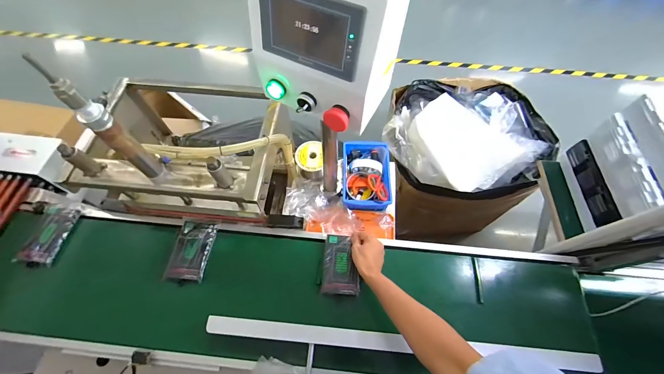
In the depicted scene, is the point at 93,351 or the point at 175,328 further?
the point at 175,328

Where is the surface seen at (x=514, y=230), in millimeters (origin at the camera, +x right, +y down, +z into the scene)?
(916, 216, 1428)

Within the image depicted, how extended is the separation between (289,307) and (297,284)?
49mm

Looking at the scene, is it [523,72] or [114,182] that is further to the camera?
[523,72]

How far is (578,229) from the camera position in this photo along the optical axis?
2.531 ft

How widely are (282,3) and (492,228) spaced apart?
157.4 centimetres

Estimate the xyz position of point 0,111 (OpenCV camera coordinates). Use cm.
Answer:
(-129.0, -29.5, 110.7)

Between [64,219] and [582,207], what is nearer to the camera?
[64,219]

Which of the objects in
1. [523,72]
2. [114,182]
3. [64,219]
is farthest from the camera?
[523,72]

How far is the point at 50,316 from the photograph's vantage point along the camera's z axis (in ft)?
2.392

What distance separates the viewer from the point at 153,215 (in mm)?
710

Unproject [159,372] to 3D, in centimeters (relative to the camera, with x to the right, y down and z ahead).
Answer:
(-37.9, 40.8, 62.6)

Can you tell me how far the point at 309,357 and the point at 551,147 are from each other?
104.9cm

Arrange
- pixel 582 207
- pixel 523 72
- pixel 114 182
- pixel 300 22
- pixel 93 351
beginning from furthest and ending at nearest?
pixel 523 72 → pixel 582 207 → pixel 93 351 → pixel 114 182 → pixel 300 22

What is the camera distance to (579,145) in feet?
2.524

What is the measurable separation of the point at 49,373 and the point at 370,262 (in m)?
0.731

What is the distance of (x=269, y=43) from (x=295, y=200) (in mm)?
473

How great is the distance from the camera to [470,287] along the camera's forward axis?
632mm

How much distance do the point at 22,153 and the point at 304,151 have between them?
2.544ft

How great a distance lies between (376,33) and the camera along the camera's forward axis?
31.6 centimetres

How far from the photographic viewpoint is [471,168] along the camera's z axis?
41.49 inches

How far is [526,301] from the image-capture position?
2.051 ft

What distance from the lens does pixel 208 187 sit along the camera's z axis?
21.05 inches
